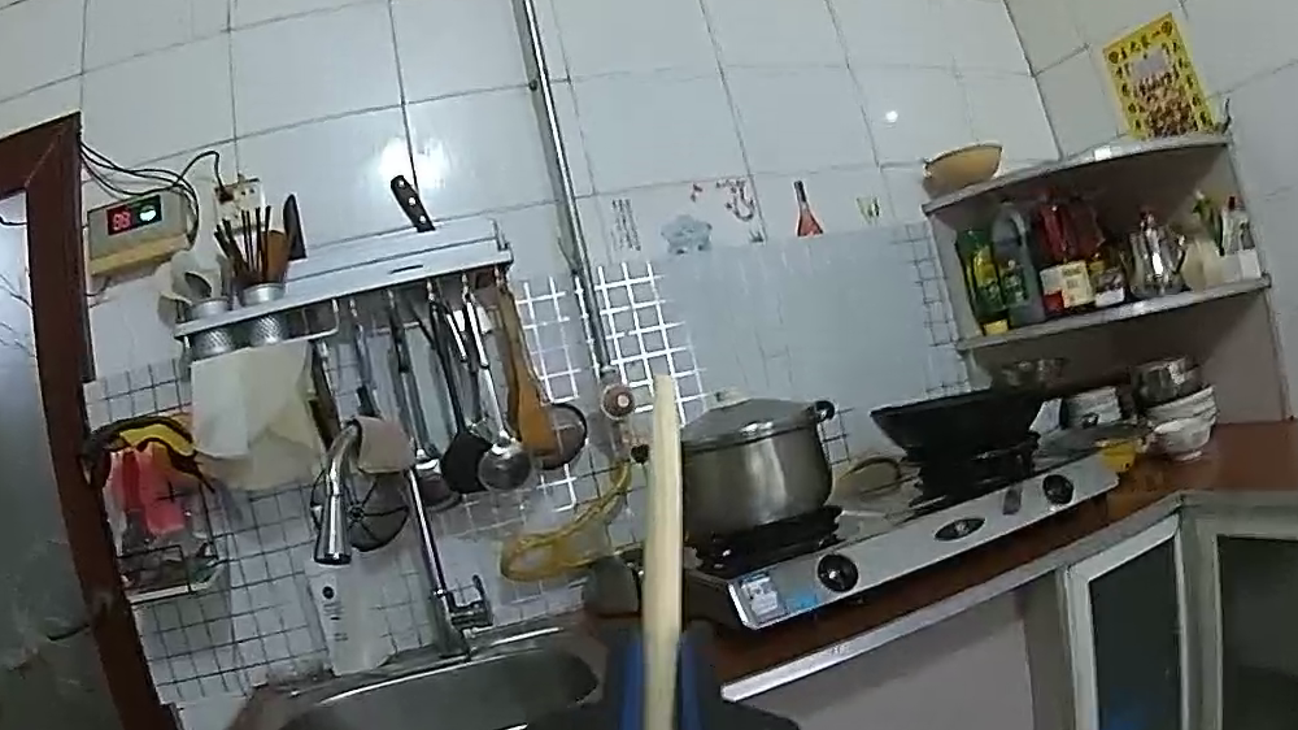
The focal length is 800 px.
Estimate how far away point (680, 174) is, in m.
1.510
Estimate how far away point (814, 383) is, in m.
1.580
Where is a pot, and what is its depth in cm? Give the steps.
Pixel: (757, 468)
Edge pixels: (758, 400), (758, 528)
Size in pixels = 528 - 400 = 128 px
True size ≈ 17.9 cm
Depth = focal length · true size / size in pixels = 800 · 17.9 / 128 = 111.9 cm
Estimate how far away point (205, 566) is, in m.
1.129
